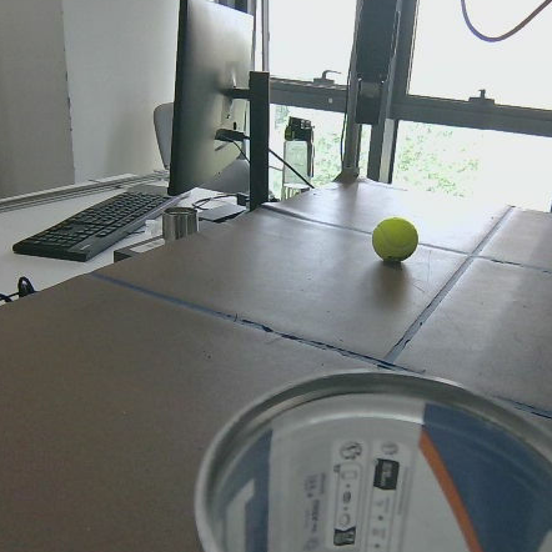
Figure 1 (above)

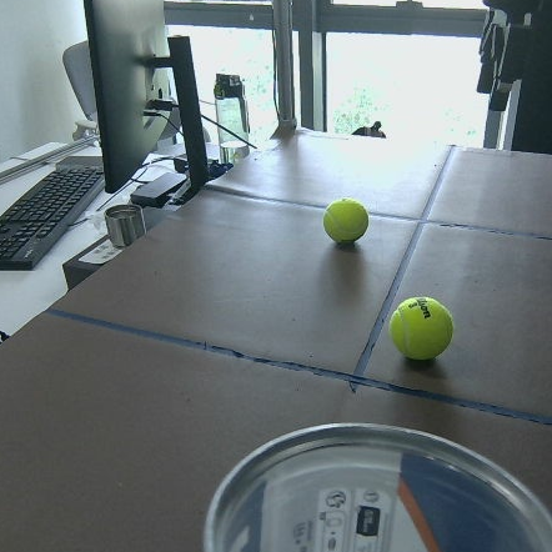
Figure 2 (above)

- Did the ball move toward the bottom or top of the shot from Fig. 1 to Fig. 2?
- Bottom.
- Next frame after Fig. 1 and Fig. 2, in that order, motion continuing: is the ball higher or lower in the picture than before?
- Lower.
